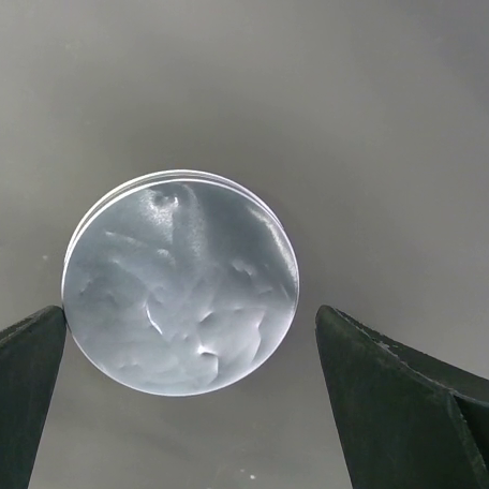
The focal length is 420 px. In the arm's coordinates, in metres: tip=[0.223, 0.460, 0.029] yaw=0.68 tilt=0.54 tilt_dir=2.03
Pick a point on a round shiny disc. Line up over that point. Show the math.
Round shiny disc: at (180, 278)
Spot straight below the gripper: (189, 318)
Gap right in the image ≈ -0.003 m
Gap up in the image ≈ 0.015 m
Image right, in the arm's axes = (cos(yaw), sin(yaw)) = (cos(0.68), sin(0.68)) = (0.778, 0.629)
Image up, in the arm's axes = (-sin(yaw), cos(yaw)) = (-0.629, 0.778)
Move = gap right * image right + gap up * image up = -0.003 * (0.778, 0.629) + 0.015 * (-0.629, 0.778) = (-0.012, 0.010) m
Target = tip + move = (0.223, 0.460) + (-0.012, 0.010) = (0.211, 0.470) m
Distance to move = sqrt((-0.012)^2 + 0.010^2) = 0.016 m
Already lined up (within 0.02 m)? 0.016 < 0.02, so yes
